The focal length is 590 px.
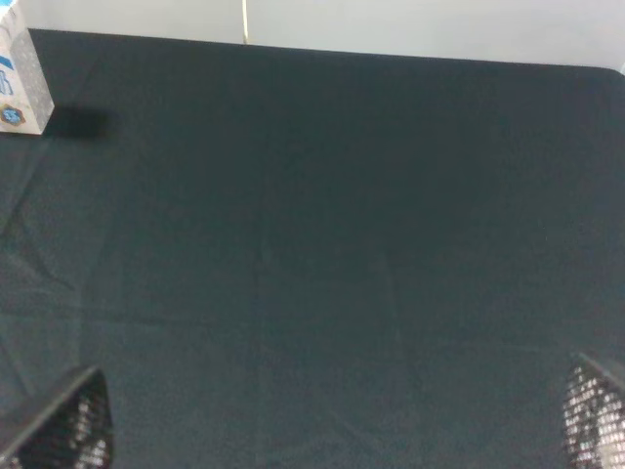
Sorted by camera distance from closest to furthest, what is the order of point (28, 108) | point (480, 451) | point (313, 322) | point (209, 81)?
1. point (480, 451)
2. point (313, 322)
3. point (28, 108)
4. point (209, 81)

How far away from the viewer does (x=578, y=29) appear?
0.629 meters

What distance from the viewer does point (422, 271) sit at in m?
0.437

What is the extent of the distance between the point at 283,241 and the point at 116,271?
0.121 metres

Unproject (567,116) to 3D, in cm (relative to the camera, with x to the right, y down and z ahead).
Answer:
(23.9, -11.2, 56.6)

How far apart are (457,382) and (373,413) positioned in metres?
0.059

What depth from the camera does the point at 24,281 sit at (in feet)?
1.358

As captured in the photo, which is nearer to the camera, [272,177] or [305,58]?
[272,177]

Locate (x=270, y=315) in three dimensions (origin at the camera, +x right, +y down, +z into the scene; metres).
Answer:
(-0.030, 0.055, 0.406)

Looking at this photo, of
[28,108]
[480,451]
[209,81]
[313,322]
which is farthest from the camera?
[209,81]

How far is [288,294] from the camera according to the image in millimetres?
417

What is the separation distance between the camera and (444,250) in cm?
45.1

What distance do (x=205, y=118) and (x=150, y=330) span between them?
0.730ft

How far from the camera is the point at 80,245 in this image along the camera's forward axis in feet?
1.432

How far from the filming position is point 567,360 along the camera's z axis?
1.292ft

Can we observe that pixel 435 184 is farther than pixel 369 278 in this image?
Yes

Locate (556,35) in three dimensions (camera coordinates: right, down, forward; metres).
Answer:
(0.255, -0.211, 0.634)

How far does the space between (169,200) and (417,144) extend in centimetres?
22.1

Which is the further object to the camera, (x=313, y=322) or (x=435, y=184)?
(x=435, y=184)

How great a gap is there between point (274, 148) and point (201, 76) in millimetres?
125

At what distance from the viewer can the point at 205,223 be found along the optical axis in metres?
0.457

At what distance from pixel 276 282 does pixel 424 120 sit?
0.230 m

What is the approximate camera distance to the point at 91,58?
590 millimetres
